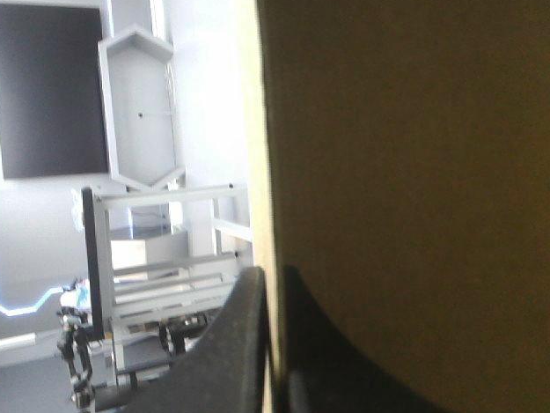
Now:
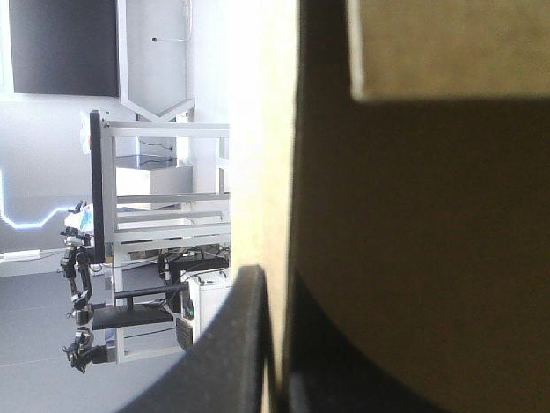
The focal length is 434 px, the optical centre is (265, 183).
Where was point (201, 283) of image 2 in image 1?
hidden
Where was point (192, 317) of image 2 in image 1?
hidden
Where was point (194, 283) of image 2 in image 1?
hidden
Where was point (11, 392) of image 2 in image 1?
out of view
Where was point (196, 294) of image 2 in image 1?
hidden
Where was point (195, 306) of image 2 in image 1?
hidden
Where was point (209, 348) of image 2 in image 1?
on the gripper
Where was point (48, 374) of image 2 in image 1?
out of view
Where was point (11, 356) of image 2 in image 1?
out of view
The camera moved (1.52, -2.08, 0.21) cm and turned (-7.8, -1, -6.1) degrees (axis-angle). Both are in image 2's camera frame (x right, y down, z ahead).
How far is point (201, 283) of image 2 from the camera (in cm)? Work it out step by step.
Same point in image 1: hidden, so can't triangulate
Depth ≈ 269.1 cm
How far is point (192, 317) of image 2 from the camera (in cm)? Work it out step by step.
Same point in image 1: hidden, so can't triangulate
Depth ≈ 278.4 cm
